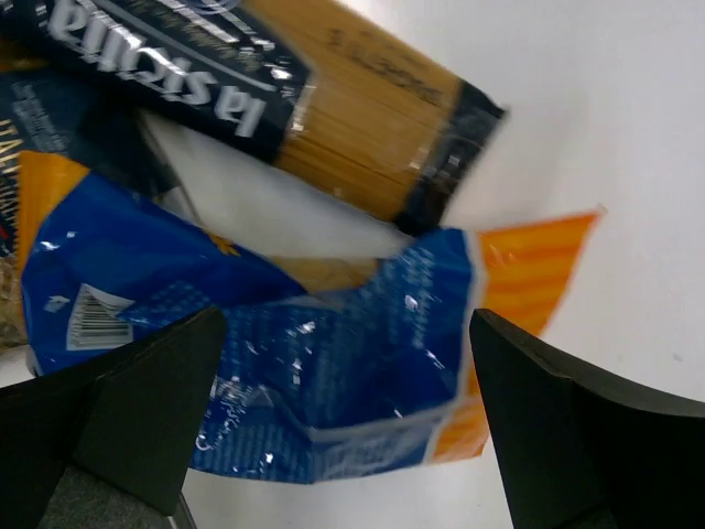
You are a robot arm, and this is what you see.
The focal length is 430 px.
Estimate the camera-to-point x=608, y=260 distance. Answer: 0.255 metres
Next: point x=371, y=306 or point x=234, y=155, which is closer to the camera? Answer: point x=371, y=306
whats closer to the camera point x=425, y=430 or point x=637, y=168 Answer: point x=425, y=430
